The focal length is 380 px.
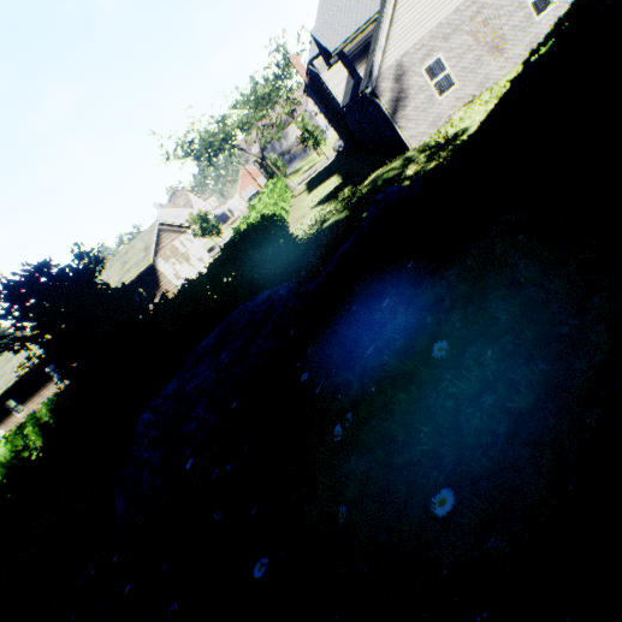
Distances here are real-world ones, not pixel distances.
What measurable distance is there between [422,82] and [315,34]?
5.57 m

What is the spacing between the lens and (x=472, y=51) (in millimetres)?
15587

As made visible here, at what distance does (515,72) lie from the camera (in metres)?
14.9

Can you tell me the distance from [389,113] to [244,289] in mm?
10092

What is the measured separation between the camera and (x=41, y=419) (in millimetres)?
17567

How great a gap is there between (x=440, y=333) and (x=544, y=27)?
67.7ft

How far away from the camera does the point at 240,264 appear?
15.7 metres

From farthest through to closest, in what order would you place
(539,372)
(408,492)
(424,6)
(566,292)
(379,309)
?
(424,6), (379,309), (408,492), (566,292), (539,372)

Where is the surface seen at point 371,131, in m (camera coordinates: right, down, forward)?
(3.72, -11.09, 22.88)

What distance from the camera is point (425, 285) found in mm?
2048

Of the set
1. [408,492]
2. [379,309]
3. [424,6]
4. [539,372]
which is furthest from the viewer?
[424,6]

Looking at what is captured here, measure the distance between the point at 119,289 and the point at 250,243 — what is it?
26.9ft

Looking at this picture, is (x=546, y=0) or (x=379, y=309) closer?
(x=379, y=309)

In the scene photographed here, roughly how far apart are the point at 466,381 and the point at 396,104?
1813 cm

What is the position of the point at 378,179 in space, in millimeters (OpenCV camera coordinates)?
(2947, -5738, 16306)

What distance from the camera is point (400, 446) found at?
57.7 inches

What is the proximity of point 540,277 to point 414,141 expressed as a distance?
17976 mm

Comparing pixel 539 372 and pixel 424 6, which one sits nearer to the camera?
pixel 539 372

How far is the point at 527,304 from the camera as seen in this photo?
1.27 meters

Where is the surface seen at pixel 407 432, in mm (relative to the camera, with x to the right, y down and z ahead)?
(356, 443, 1441)

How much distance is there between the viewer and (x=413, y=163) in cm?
1520

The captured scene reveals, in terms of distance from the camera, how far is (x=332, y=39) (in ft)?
54.0

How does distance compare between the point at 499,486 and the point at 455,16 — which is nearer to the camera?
the point at 499,486
